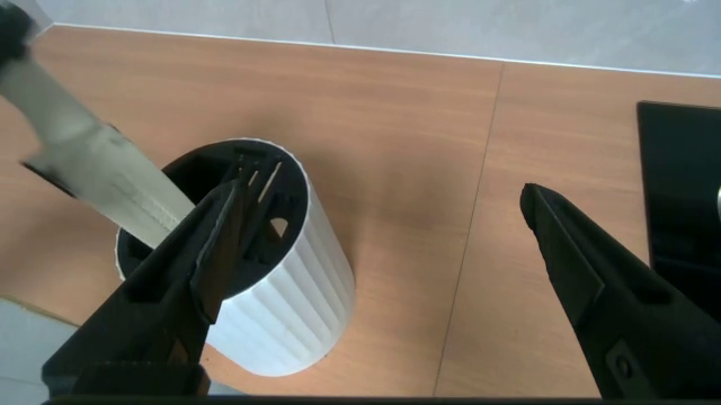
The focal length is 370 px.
The z-distance from the camera to the spot at column 207, row 46 is 819 mm.
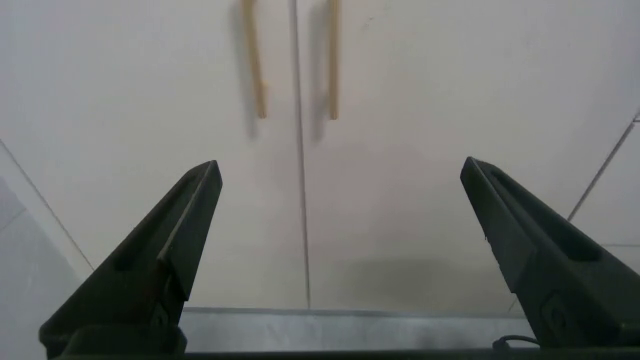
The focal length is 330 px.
The z-distance from the camera to the spot at column 349, row 154 is 429 mm.
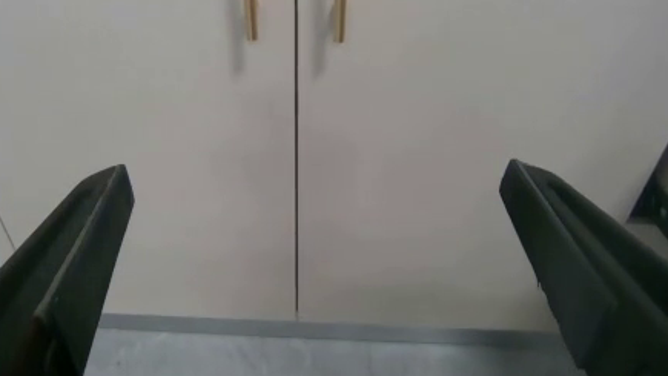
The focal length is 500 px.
The z-distance from the camera to the spot at column 271, row 203 is 633 mm.
